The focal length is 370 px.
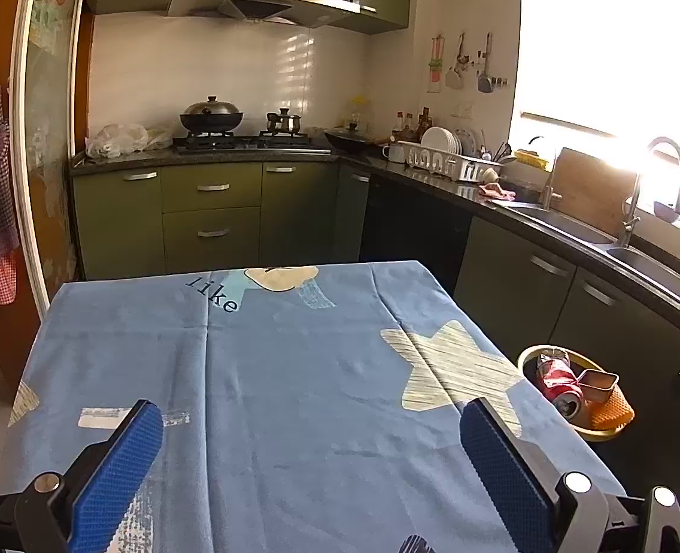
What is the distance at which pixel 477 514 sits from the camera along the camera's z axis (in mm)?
250

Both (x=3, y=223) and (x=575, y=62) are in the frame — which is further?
(x=575, y=62)

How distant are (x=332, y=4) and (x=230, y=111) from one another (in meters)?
0.76

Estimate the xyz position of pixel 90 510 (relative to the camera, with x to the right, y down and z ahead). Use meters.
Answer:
(-0.055, 0.052, 0.056)

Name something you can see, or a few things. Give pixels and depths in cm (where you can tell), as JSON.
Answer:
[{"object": "counter", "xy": [287, 389], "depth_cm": 37.1}, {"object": "stove", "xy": [243, 139]}, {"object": "blue star-print cloth", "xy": [310, 365], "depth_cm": 41.3}]

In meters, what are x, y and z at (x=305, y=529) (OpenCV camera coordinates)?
(-0.022, 0.189, 0.228)

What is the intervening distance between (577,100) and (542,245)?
2.807 feet

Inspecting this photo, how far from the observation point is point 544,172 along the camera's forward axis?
136.2cm

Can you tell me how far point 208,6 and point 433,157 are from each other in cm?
137.7

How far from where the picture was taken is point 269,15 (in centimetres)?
154.6

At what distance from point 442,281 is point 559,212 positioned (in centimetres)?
57.2

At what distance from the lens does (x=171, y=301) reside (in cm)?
47.6

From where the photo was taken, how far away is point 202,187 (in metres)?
1.51

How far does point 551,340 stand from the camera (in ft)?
2.94

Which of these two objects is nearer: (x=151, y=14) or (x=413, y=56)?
(x=151, y=14)

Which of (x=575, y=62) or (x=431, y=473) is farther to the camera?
(x=575, y=62)

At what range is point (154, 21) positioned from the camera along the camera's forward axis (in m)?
1.44

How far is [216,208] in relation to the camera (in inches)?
62.02
